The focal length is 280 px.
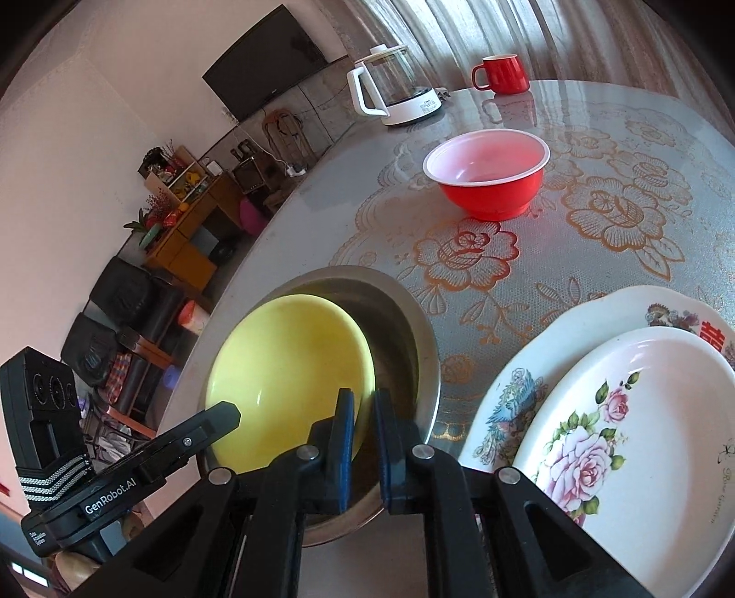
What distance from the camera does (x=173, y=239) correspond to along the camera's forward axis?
206.1 centimetres

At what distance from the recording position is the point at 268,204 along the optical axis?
1.971 metres

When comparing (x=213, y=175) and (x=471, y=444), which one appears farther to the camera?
(x=213, y=175)

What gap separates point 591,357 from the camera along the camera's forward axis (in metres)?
0.093

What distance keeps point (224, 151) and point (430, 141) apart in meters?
2.666

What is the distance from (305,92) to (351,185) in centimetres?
187.4

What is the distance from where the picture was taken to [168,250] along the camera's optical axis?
6.645ft

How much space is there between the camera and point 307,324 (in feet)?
0.573

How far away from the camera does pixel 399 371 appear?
0.143m

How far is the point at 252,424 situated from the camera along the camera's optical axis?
17.4cm

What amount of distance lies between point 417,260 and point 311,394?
0.140 meters

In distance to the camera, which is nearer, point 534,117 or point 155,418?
point 534,117

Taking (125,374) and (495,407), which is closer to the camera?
(495,407)

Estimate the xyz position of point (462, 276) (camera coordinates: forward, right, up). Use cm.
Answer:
(20.2, 7.7, 3.4)

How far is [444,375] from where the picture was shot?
0.553ft

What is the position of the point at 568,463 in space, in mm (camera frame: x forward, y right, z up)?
(89, 93, -64)

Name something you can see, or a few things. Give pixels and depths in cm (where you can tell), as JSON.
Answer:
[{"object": "steel bowl", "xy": [409, 322], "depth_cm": 13.8}, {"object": "red plastic bowl", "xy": [489, 177]}, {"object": "floral white plate", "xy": [643, 437]}, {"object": "yellow bowl", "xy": [285, 373], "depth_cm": 19.0}, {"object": "larger patterned plate", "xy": [564, 336], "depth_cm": 10.5}, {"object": "red mug", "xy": [503, 74]}]

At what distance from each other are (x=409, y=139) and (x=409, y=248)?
295 mm
